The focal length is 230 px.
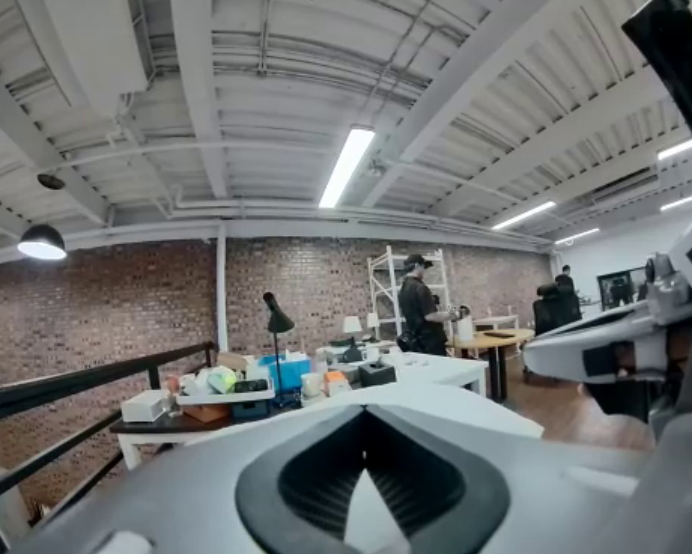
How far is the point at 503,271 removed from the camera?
4654 millimetres

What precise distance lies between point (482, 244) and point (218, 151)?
4.971 meters

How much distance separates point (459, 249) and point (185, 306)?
4.775 m

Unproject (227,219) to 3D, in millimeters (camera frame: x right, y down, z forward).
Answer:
(-1679, -840, 3041)

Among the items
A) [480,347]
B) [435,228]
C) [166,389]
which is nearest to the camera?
[166,389]

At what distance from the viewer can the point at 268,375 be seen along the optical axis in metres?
0.903

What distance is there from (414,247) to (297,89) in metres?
3.025

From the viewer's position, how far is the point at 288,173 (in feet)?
9.147

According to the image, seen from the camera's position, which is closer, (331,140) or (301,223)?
(331,140)

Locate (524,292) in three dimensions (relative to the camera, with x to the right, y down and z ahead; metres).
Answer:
(4.457, 0.334, 4.792)

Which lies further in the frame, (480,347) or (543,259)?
(543,259)

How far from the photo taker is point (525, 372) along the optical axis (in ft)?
8.266

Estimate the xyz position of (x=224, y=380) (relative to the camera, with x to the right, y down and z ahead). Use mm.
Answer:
(-479, 397, 785)

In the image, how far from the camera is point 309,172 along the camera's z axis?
2.810m

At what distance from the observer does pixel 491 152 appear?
2.537 meters

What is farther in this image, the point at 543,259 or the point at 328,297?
the point at 543,259

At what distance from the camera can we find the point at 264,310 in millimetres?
2914

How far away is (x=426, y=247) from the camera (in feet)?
13.261

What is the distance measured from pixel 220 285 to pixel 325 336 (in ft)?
5.064

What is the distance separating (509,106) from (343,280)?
300.8 centimetres

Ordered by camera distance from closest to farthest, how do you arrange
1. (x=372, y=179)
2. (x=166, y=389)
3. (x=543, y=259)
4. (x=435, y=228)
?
1. (x=166, y=389)
2. (x=372, y=179)
3. (x=435, y=228)
4. (x=543, y=259)

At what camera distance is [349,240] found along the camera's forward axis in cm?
357.5

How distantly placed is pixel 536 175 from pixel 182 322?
563.4cm
